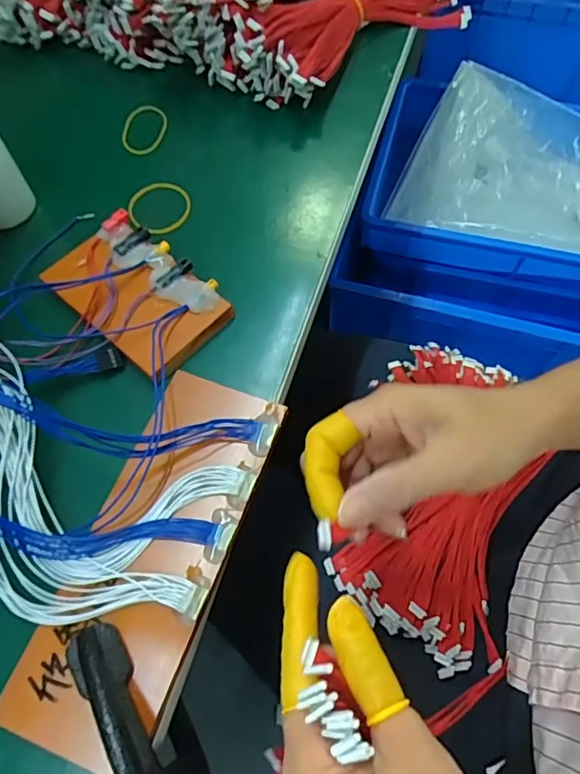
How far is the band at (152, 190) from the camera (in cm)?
40.8
